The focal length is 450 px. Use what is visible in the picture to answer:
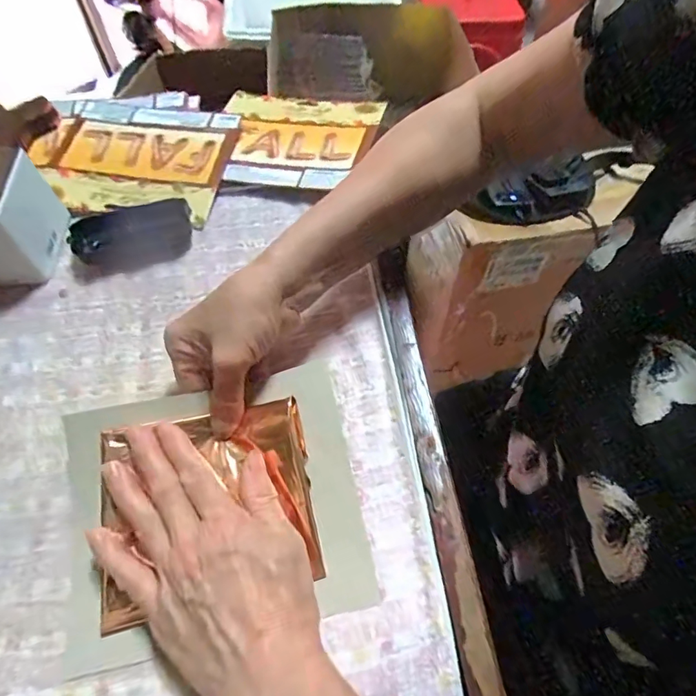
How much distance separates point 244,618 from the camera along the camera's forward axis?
0.238m

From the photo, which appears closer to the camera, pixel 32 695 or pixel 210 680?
pixel 210 680

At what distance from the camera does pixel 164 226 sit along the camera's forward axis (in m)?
0.439

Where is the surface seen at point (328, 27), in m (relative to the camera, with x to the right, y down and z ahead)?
(-0.049, -0.792, 1.120)

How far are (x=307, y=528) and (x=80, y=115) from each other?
51.7 centimetres

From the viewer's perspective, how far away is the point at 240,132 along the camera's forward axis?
0.513 meters

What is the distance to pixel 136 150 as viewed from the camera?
49.3 cm

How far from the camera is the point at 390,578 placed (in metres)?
0.292

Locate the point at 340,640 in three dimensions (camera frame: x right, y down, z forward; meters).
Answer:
(-0.005, 0.178, 0.275)

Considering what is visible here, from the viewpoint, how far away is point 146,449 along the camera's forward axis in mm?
307

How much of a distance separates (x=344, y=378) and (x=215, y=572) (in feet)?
0.556

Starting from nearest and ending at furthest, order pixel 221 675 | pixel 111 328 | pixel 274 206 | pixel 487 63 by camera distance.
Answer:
pixel 221 675 < pixel 111 328 < pixel 274 206 < pixel 487 63

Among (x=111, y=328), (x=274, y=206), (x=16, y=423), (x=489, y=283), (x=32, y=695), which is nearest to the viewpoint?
(x=32, y=695)

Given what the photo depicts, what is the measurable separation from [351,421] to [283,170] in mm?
287

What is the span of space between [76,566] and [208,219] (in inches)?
12.54

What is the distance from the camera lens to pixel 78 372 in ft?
1.237

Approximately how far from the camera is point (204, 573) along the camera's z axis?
0.252 metres

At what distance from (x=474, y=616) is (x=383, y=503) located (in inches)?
3.40

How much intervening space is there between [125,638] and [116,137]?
48.7 centimetres

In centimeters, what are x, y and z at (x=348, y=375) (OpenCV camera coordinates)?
(0.0, 2.2, 37.0)

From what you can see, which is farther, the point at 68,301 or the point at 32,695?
the point at 68,301

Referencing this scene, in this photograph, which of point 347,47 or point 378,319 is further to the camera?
point 347,47

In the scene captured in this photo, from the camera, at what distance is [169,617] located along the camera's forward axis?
0.254 metres
